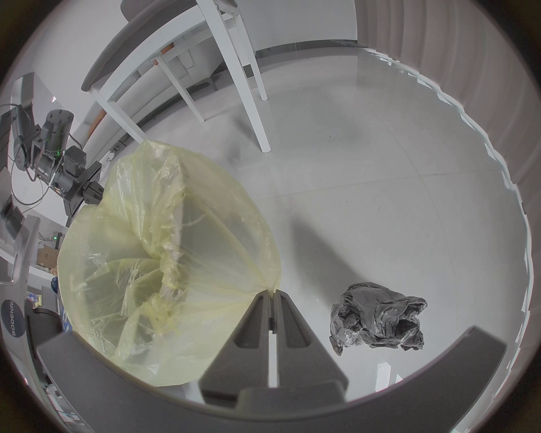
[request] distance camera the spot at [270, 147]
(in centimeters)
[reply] 41.1 cm
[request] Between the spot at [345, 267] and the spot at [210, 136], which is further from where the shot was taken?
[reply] The spot at [210, 136]
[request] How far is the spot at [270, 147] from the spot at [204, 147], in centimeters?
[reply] 29.0 cm
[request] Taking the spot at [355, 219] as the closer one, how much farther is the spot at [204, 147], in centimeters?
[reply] 24.2 cm
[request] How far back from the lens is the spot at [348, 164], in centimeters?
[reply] 32.4 cm
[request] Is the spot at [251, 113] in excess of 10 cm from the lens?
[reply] Yes
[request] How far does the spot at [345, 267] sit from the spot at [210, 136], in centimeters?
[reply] 65.3 cm
